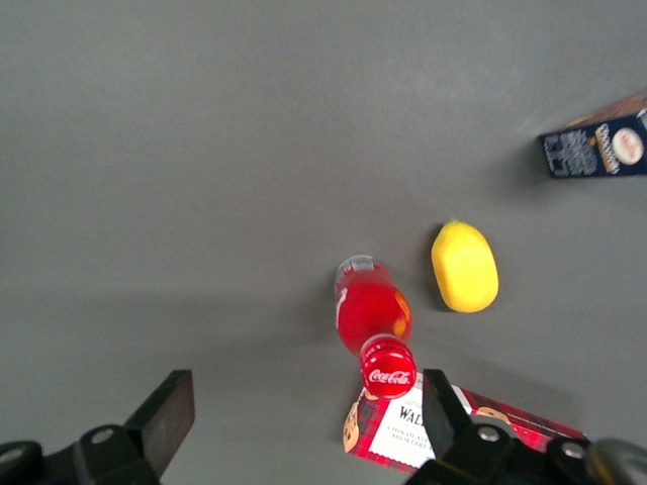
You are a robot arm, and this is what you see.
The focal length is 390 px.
**Once the photo is flipped left to right, which side of the frame holds the yellow lemon, left or right?**
left

**Pushing the yellow lemon leftward: does that bring it nearer the image centre?**
yes

